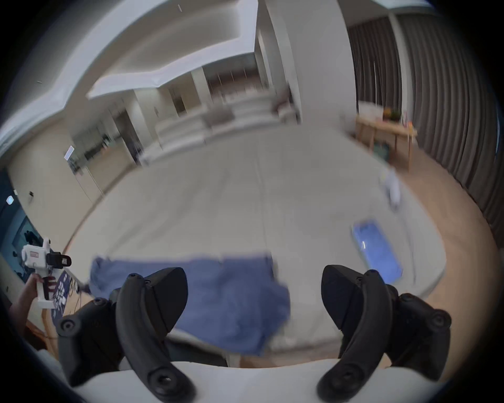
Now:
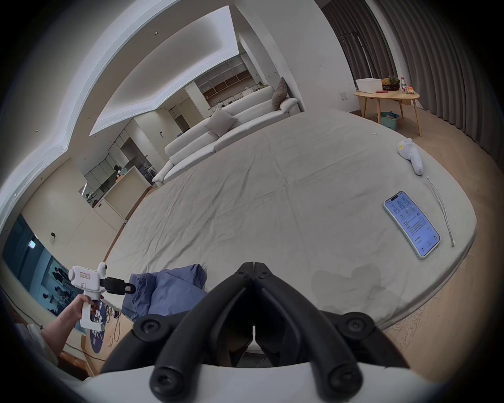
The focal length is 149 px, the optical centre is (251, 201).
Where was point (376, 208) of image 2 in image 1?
[344, 230]
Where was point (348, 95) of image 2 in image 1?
[347, 117]
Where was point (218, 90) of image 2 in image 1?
[223, 82]
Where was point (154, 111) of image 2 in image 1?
[155, 88]
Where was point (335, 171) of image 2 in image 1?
[313, 187]
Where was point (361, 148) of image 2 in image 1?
[344, 170]
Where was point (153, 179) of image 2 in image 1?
[138, 157]
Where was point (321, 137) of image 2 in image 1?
[308, 151]
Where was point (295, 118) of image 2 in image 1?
[289, 127]
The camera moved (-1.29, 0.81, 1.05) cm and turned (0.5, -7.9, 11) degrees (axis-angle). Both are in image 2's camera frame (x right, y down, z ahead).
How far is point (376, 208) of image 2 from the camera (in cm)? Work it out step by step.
Same point in image 1: (344, 230)
Lens distortion: too large to triangulate
Depth ≈ 24.7 cm
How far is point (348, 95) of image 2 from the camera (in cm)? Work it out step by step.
Same point in image 1: (347, 117)
Lens distortion: too large to triangulate
Depth ≈ 134.1 cm
